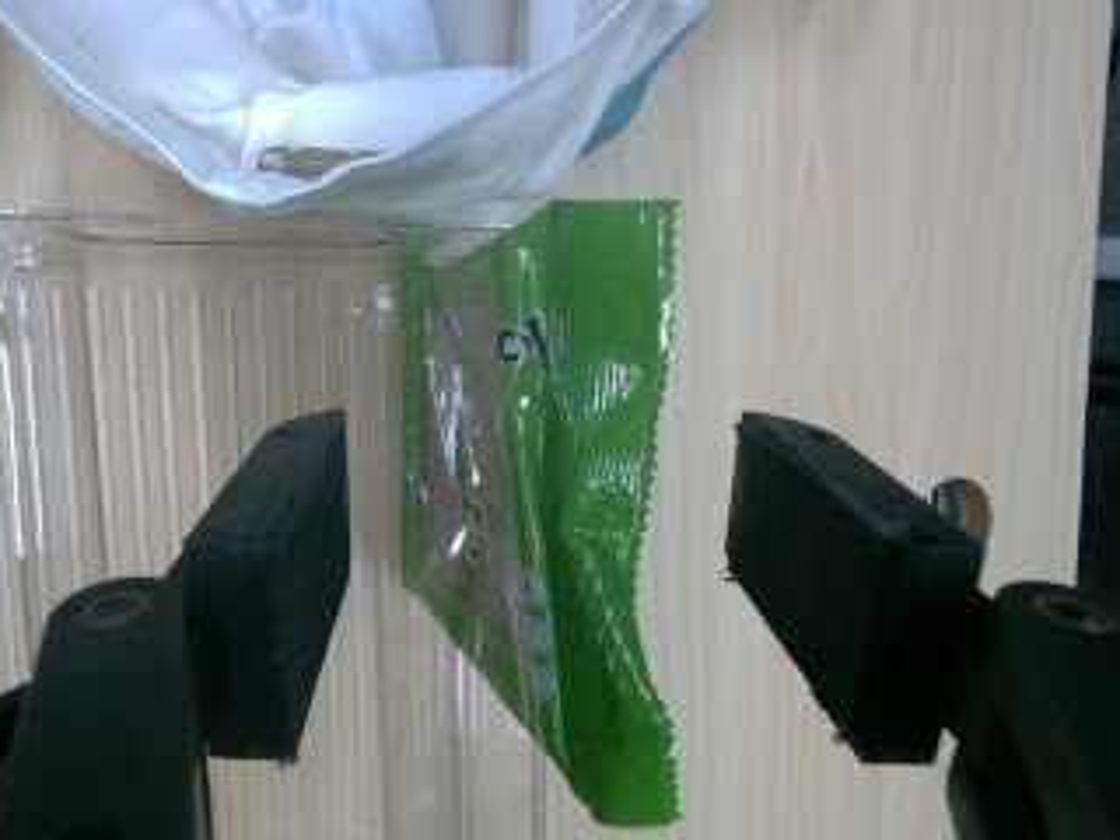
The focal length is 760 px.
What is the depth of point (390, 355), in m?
0.273
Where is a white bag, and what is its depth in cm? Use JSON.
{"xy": [390, 110], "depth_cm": 19.3}
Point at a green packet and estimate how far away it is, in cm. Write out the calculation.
Position in the image: (540, 316)
Edges: (536, 215), (540, 743)
Apparent size = sqrt((540 - 536)^2 + (743 - 215)^2) = 528 px
Actual size: about 10.5 cm
Distance = focal length * actual size / apparent size = 760 * 10.5 / 528 = 15.1 cm
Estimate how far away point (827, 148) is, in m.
0.318
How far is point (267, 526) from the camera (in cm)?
7.1
